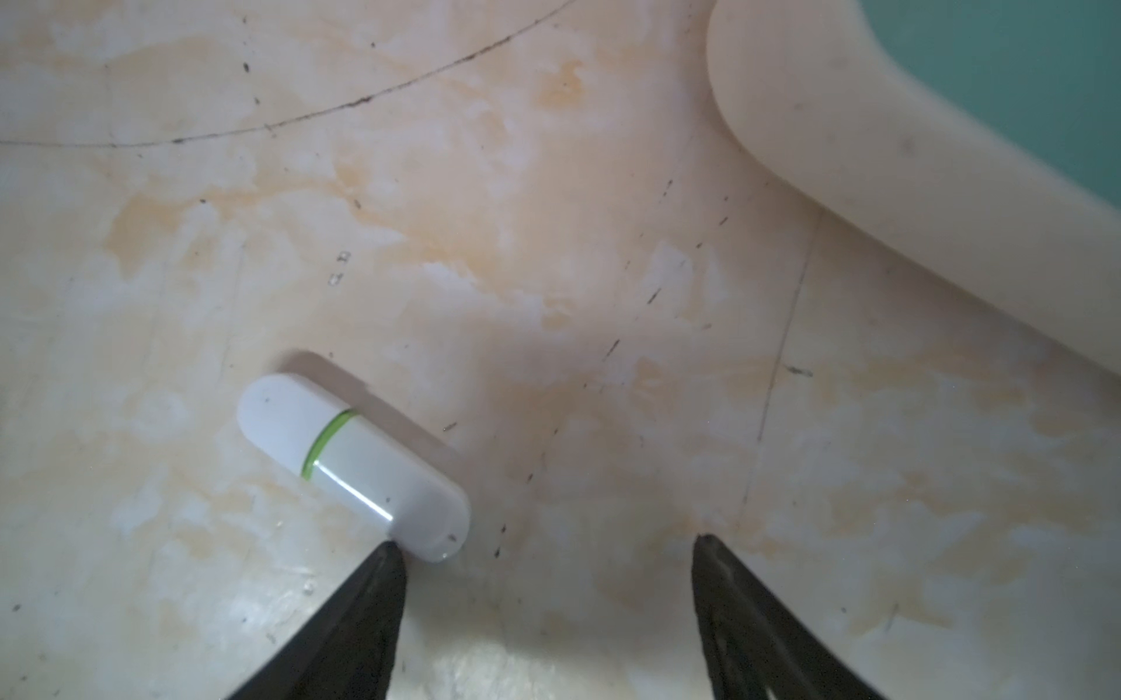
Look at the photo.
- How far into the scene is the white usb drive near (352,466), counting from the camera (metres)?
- 0.093 m.
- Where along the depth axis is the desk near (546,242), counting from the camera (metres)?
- 0.103 m.
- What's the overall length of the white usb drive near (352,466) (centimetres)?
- 6.3 cm.
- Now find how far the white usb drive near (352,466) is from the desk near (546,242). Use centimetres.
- 7.0 cm.
